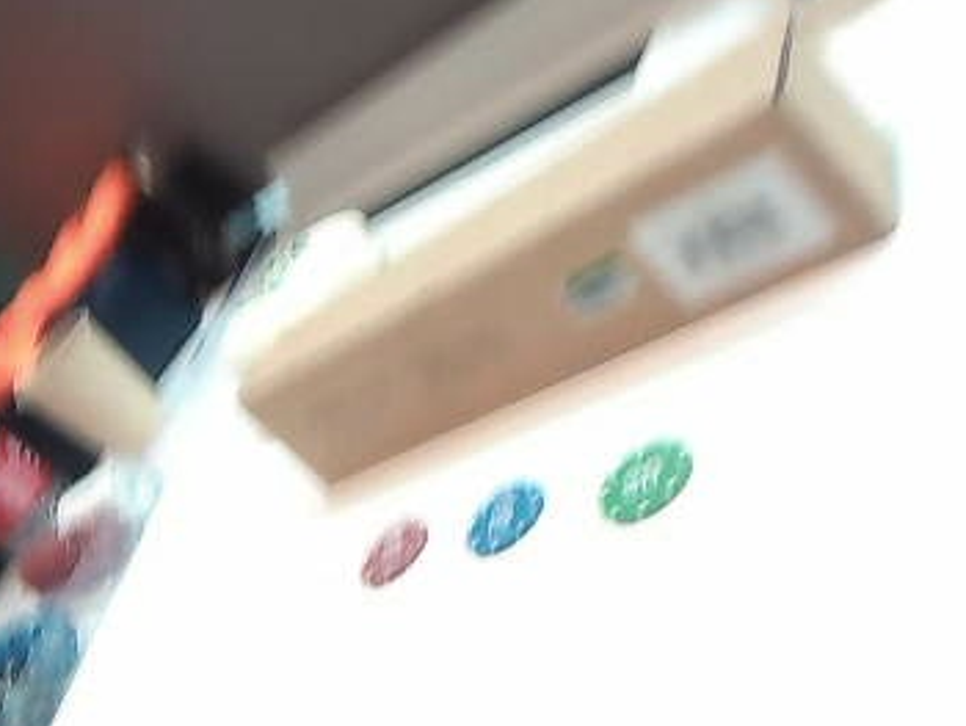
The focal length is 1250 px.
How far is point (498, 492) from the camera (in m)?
0.494
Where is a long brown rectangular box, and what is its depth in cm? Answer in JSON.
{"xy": [732, 175], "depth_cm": 42.7}
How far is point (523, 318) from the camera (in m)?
0.500
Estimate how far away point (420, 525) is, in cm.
51.8
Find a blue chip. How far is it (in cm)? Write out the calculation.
Position in the image: (511, 512)
Edge pixels: (473, 550), (537, 486)
Size in the image = sqrt((537 - 473)^2 + (550 - 486)^2) = 91 px
True size ≈ 3.5 cm
Depth = focal length * true size / size in the image = 1250 * 3.5 / 91 = 48.1 cm
